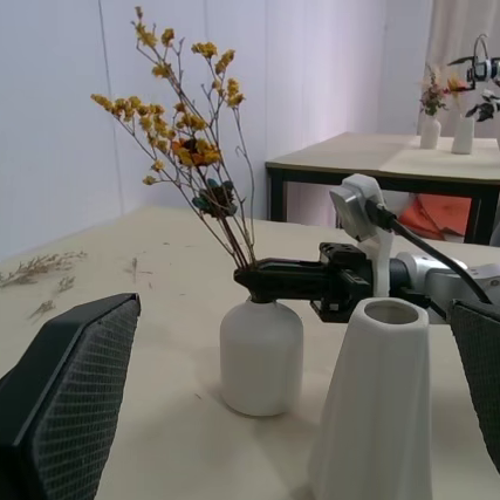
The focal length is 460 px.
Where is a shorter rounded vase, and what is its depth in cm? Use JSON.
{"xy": [261, 354], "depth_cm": 35.9}
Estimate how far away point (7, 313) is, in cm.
58.0
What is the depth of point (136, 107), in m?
0.310
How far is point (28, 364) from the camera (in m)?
0.069
